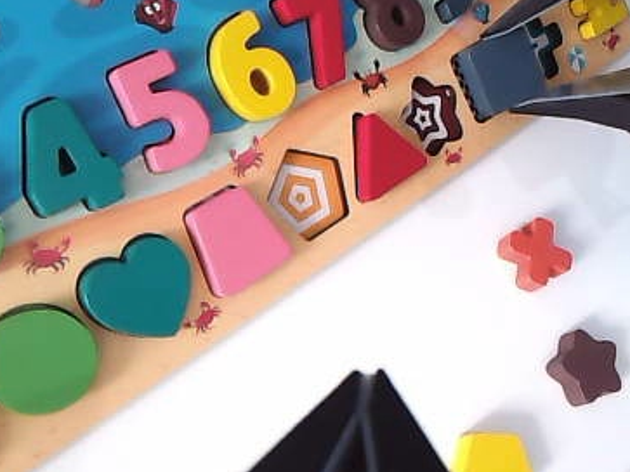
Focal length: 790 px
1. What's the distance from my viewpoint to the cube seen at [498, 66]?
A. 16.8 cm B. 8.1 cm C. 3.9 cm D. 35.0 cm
D. 35.0 cm
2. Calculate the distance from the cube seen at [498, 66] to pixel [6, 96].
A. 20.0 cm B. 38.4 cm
A. 20.0 cm
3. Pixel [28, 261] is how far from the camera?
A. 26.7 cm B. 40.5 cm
A. 26.7 cm
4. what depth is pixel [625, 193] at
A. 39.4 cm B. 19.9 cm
A. 39.4 cm
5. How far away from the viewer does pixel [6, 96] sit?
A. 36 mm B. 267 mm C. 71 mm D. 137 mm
B. 267 mm
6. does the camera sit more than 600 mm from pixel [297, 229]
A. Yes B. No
B. No
